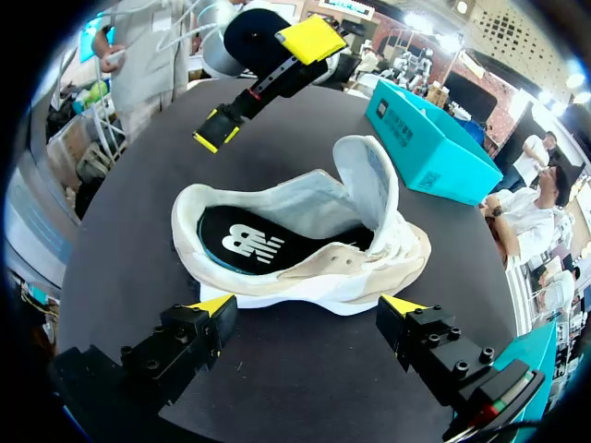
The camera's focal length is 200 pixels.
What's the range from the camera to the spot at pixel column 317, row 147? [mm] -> 373mm
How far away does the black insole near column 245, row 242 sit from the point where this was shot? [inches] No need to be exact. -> 6in
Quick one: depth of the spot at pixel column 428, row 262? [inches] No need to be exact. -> 11in
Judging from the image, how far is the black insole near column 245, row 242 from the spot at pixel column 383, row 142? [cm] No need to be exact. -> 45cm
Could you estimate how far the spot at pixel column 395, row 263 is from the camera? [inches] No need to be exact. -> 7in
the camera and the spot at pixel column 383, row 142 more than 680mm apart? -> no
